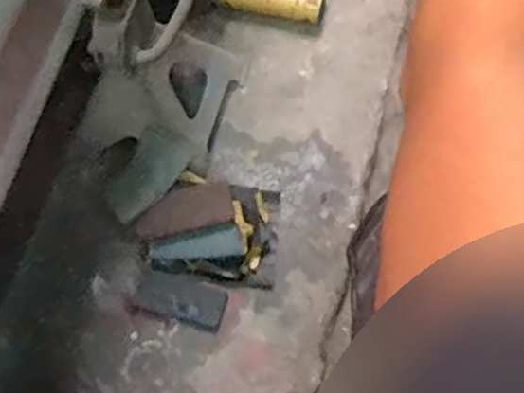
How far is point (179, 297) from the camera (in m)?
0.789
